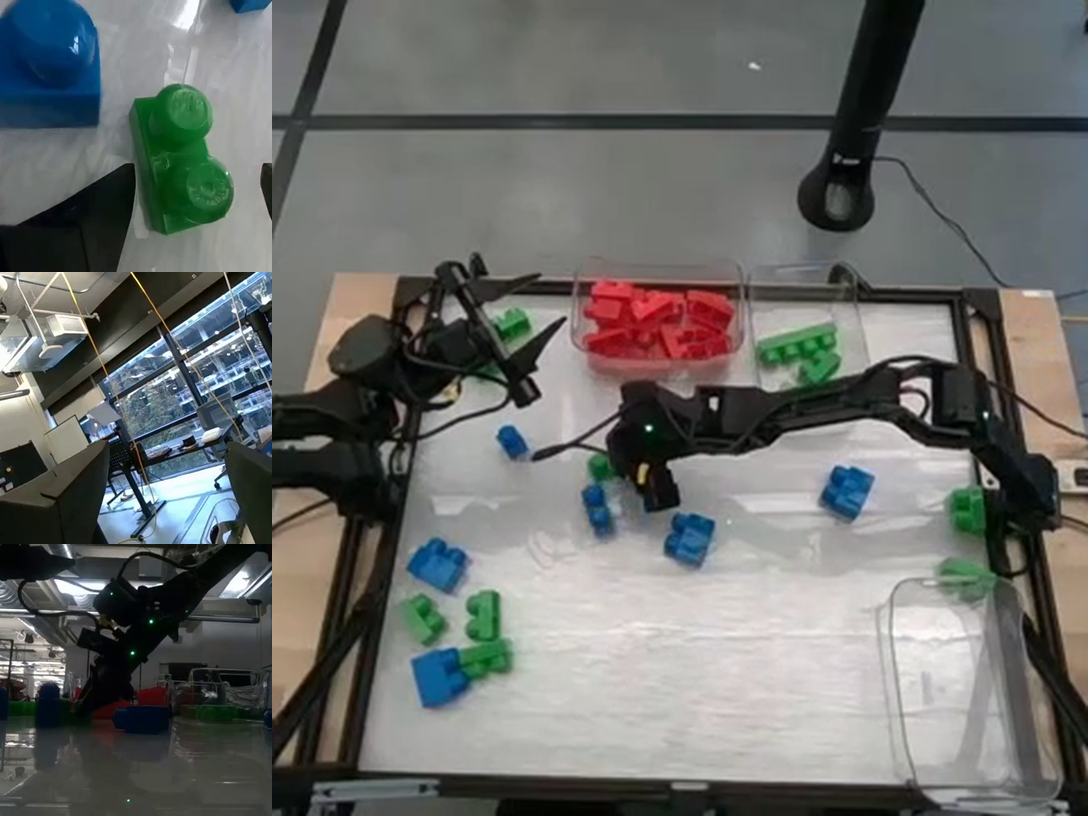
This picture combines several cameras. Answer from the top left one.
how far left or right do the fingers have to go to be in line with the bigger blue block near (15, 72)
Left by 64 millimeters.

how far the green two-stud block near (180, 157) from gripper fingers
13 millimeters.

